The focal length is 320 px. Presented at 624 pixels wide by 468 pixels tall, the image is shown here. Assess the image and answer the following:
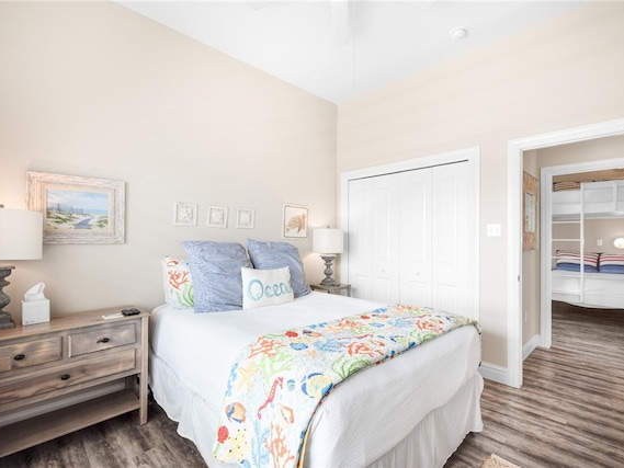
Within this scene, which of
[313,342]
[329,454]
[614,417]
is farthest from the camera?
[614,417]

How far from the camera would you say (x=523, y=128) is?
2704mm

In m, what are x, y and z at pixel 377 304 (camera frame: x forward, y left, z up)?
(2.50, -0.52, -0.55)

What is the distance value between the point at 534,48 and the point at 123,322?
148 inches

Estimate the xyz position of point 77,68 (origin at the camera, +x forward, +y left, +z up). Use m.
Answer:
(2.28, 1.66, 1.17)

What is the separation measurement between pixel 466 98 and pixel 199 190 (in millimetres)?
2675

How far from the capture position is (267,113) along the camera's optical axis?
3442mm

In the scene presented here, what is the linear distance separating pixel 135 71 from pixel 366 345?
2.65 meters

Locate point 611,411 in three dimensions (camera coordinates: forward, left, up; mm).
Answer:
(2313, -2204, -1308)

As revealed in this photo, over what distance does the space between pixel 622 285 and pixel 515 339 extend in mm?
3792

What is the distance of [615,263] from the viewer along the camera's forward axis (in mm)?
5291

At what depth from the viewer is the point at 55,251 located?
7.13 ft

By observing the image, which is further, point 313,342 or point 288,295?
point 288,295

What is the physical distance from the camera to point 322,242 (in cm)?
370

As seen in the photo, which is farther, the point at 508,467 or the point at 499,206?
the point at 499,206

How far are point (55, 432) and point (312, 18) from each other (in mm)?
3333

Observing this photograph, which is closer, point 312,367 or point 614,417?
point 312,367

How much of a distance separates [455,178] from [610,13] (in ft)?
5.07

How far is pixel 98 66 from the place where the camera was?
236 centimetres

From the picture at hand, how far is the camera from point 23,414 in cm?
205

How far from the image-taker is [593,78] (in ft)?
7.78

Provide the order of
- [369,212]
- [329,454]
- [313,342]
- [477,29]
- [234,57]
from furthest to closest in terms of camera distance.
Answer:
[369,212]
[234,57]
[477,29]
[313,342]
[329,454]

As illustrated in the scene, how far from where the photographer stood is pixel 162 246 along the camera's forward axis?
2688 mm
